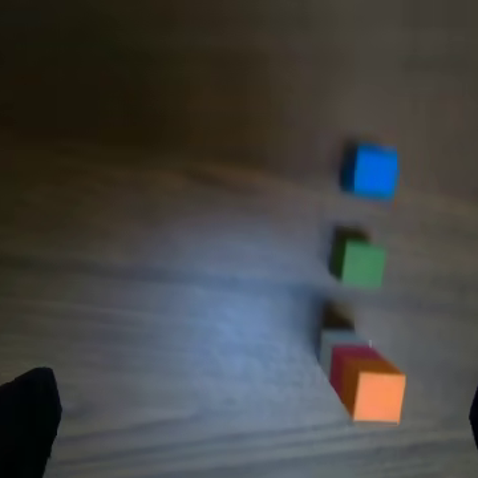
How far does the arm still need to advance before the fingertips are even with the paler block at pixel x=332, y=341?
Around 5.8 inches

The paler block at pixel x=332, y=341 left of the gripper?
No

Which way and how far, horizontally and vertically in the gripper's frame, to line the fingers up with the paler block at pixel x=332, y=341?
Right by 1.4 inches, then down by 4.1 inches

